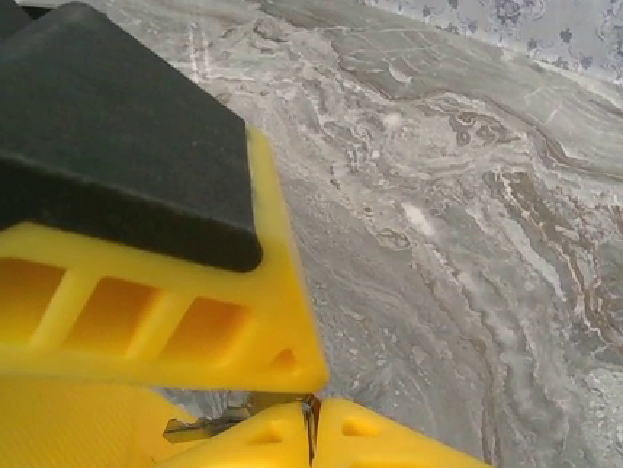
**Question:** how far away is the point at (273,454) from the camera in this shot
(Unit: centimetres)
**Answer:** 7.4 centimetres.

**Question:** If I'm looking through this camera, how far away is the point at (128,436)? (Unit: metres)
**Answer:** 0.105 metres.

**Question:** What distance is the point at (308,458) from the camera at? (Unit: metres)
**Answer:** 0.074 metres.

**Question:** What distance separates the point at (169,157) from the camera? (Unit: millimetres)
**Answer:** 70 millimetres.

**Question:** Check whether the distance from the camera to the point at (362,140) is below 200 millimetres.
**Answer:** No.

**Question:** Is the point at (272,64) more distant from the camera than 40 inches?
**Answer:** No.

